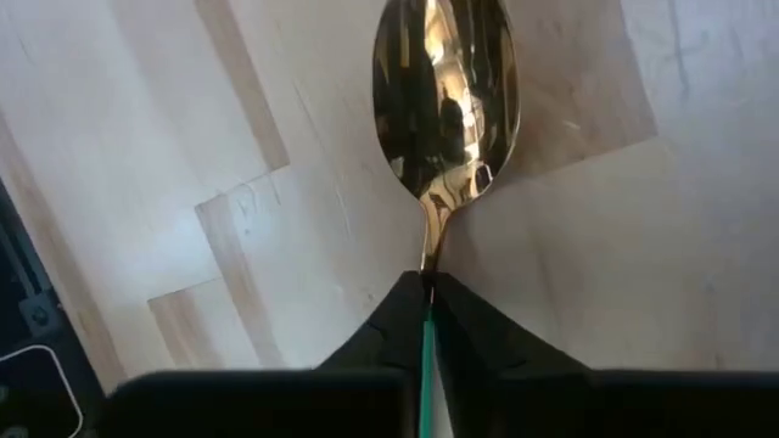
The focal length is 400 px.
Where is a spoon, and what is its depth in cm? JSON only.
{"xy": [444, 62], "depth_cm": 8.0}
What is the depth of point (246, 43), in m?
0.10
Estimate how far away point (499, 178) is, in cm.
8.7
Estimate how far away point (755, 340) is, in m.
0.08
